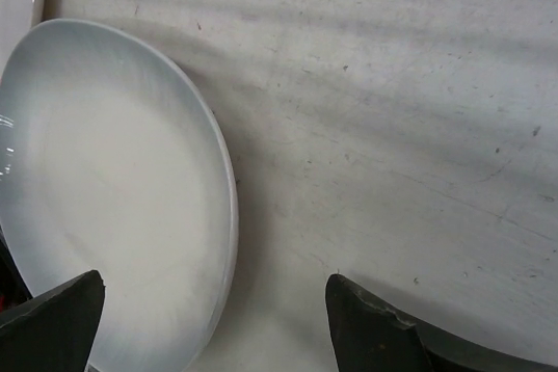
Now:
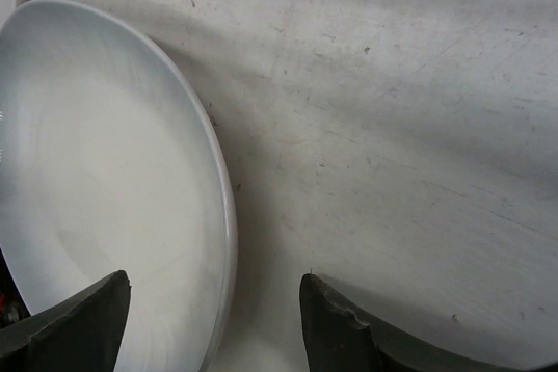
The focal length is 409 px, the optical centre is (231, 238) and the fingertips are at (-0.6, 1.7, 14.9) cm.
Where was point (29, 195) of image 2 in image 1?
[38, 196]
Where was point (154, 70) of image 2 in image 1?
[164, 79]
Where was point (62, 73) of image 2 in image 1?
[76, 84]
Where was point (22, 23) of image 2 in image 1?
[38, 39]
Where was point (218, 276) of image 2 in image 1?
[221, 262]
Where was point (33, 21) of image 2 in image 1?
[50, 38]
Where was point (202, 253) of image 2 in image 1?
[205, 241]
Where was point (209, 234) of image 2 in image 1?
[213, 224]
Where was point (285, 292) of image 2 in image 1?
[277, 270]
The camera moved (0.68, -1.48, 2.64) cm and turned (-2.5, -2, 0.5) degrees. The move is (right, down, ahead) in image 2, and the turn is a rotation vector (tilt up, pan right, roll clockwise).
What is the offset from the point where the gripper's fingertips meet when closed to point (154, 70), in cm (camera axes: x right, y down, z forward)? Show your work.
Same point in image 1: (164, 79)
Lens distortion: small
Without the rotation = (164, 79) rotated by (2.5, 2, -0.5) degrees = (176, 60)
Disparity in x = 176 − 154 = 22 px
Pixels from centre = 176 − 231 = -55 px
Depth = (focal length × move right − pixels from centre × move ahead) / disparity = (409 × 0.68 − (-55) × 2.64) / 22 = (278.12 − (-145.2)) / 22 = 423.32 / 22 = 19.2 cm
Right of the camera = (x − centre x) × depth / focal length = (154 − 231) × 19.2 / 409 = -3.6 cm
Down from the camera = (y − centre y) × depth / focal length = (70 − 238) × 19.2 / 409 = -7.9 cm
From the fingertips = (right, down, depth) − fingertips = (-3.6, -7.9, 19.2) − (-0.6, 1.7, 14.9) = (-3.0, -9.6, 4.3) cm
Between the fingers? no
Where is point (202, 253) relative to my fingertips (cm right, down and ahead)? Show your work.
Same point in image 1: (205, 241)
Lens distortion: small
Without the rotation = (205, 241) rotated by (2.5, 2, -0.5) degrees = (219, 223)
Disparity in y = 223 − 253 = -30 px
Pixels from centre = 223 − 238 = -15 px
Depth = (focal length × move down − pixels from centre × move ahead) / disparity = (409 × (-1.48) − (-15) × 2.64) / (-30) = (-605.32 − (-39.6)) / (-30) = -565.72 / (-30) = 18.9 cm
Right of the camera = (x − centre x) × depth / focal length = (202 − 231) × 18.9 / 409 = -1.3 cm
Down from the camera = (y − centre y) × depth / focal length = (253 − 238) × 18.9 / 409 = 0.7 cm
From the fingertips = (right, down, depth) − fingertips = (-1.3, 0.7, 18.9) − (-0.6, 1.7, 14.9) = (-0.7, -1.0, 4.0) cm
Between the fingers? no
